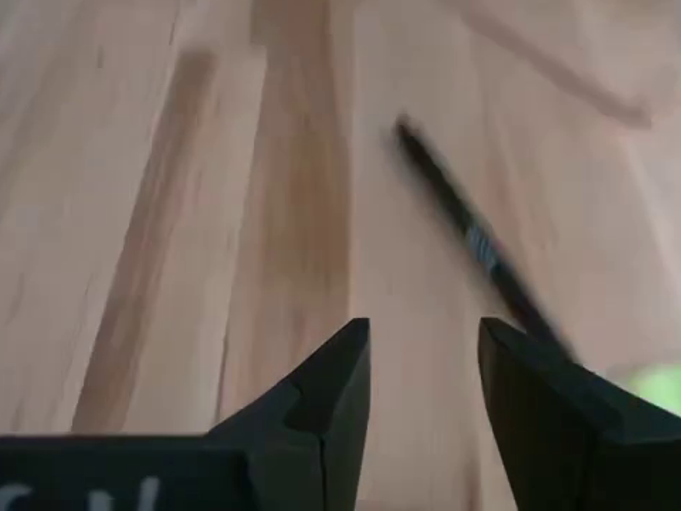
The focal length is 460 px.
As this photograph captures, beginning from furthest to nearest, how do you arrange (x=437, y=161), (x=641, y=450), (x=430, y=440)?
1. (x=437, y=161)
2. (x=430, y=440)
3. (x=641, y=450)

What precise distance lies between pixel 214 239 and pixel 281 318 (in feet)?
0.14

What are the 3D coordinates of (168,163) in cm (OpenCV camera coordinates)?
(-7.3, -3.9, 20.4)

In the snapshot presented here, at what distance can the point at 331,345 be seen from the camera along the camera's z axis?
0.09m

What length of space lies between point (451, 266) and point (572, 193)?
0.225 ft

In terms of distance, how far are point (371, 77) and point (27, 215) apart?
160 millimetres

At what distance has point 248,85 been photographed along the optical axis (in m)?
0.23

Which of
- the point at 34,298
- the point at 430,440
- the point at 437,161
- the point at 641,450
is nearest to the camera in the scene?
the point at 641,450

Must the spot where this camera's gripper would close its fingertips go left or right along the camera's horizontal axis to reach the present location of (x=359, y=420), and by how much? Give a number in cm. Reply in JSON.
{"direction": "left", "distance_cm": 1.8}

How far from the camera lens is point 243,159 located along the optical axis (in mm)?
204

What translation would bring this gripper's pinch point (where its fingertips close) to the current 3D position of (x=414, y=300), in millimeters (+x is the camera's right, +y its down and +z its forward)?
(6, -2, 64)

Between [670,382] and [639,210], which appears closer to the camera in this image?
[670,382]

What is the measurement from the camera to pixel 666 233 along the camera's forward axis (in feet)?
0.60

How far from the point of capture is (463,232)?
0.18m

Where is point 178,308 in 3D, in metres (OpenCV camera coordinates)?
(-0.058, 0.019, 0.171)

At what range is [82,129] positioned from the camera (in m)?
0.21

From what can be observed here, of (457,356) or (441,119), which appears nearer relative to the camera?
(457,356)

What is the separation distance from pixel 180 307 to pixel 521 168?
15.3 cm

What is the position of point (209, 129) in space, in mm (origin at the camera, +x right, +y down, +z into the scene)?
(-58, -56, 213)

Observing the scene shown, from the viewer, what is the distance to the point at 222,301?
6.78 inches

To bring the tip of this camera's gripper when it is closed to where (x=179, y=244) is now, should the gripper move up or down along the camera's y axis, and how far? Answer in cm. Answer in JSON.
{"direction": "up", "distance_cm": 2.3}

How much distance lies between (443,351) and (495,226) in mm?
60

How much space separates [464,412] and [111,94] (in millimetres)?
208

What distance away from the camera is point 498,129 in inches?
8.35

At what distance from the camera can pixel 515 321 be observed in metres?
0.17

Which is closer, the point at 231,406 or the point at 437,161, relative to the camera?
the point at 231,406

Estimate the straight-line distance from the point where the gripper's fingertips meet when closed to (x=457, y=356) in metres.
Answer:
0.06
